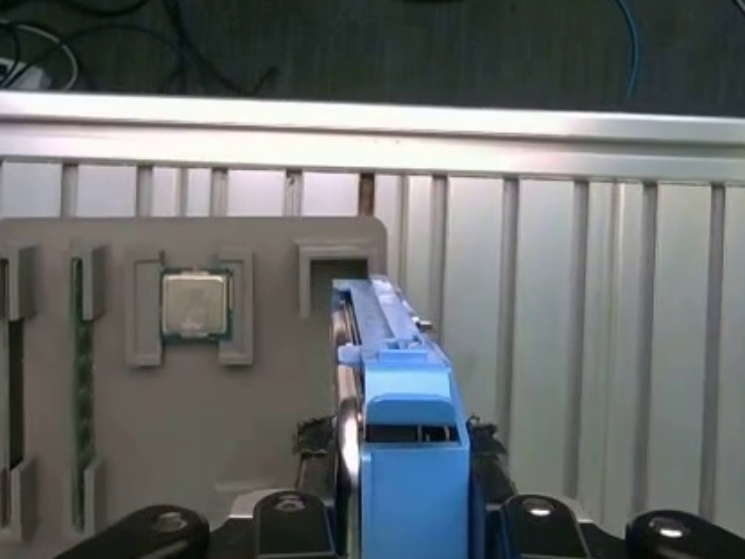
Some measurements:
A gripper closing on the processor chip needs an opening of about 1.4 in.
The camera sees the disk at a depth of 5.2 in.
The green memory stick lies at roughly 14.0 in from the camera.
